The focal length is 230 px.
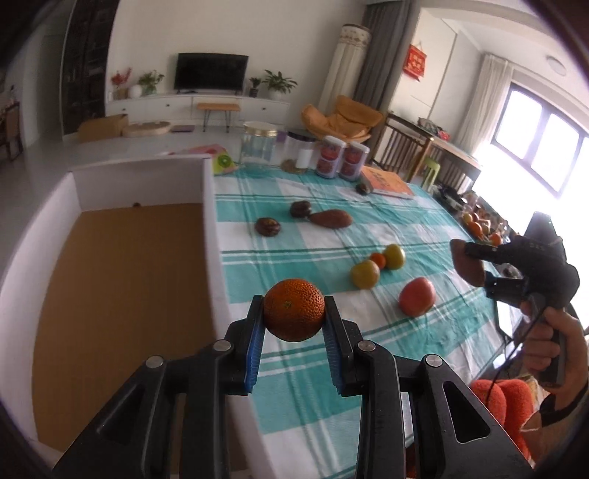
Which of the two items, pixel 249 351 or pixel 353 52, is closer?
pixel 249 351

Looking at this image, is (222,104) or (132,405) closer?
(132,405)

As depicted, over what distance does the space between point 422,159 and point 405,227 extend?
5.848ft

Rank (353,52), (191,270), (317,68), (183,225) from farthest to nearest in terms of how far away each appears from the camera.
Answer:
(317,68) → (353,52) → (183,225) → (191,270)

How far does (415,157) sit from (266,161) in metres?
2.195

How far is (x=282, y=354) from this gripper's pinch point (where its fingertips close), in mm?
161

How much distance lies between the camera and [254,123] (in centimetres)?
52.8

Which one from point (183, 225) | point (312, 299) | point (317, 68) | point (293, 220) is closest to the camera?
point (312, 299)

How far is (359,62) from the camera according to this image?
2.041 meters

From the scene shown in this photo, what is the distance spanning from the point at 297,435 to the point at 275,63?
313.4 cm

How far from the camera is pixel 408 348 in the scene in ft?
0.961

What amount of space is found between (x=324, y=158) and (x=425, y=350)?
0.547m

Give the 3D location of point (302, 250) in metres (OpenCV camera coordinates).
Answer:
(0.019, 0.010, 0.405)

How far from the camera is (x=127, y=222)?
33.4 centimetres

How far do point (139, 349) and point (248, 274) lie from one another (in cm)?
19.1

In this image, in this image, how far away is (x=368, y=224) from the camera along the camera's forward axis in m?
0.523

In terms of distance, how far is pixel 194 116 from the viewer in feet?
7.222

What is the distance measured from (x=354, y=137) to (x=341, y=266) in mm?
1793

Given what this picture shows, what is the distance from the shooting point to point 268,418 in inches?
7.60

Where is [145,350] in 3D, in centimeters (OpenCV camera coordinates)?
(-16.8, 12.3, 20.2)

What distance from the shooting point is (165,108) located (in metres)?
2.007

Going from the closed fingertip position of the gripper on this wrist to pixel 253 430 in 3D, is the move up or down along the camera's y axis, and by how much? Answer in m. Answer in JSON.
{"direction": "down", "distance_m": 0.089}

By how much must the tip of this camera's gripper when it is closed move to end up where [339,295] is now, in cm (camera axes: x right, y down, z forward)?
(7.5, 4.6, 21.5)

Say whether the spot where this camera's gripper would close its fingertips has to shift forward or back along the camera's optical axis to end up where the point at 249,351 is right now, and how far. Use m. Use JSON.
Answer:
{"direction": "back", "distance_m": 0.053}

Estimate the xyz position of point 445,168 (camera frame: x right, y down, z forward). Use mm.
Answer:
(2306, -1135, 2712)

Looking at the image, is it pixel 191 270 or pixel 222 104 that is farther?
pixel 222 104

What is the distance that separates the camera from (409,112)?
219.0 centimetres
